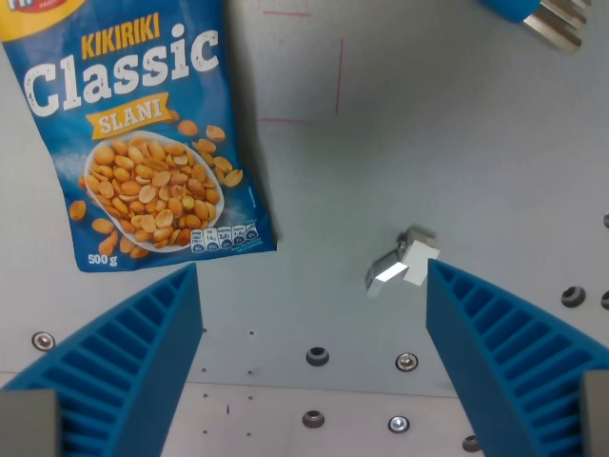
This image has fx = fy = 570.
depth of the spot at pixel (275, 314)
About 43.3 cm

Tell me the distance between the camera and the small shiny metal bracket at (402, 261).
About 39.5 cm

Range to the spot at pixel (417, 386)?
About 45.5 cm

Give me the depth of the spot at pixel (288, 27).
About 35.7 cm

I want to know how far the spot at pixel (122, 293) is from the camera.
About 43.1 cm

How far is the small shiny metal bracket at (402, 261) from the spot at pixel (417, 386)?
About 11.9 cm

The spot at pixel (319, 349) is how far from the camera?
About 44.5 cm

